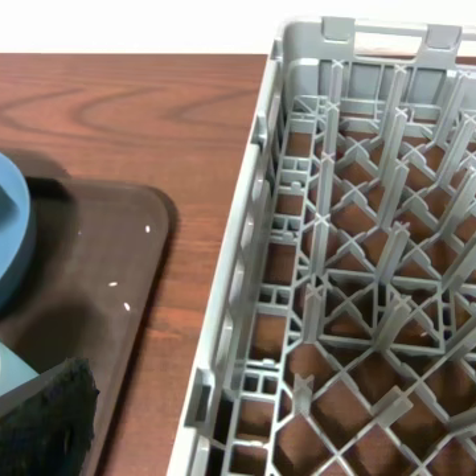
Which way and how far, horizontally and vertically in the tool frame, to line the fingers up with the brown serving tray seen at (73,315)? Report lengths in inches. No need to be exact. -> 7 inches left, 5 inches down
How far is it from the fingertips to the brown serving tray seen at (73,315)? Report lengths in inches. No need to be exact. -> 12 inches
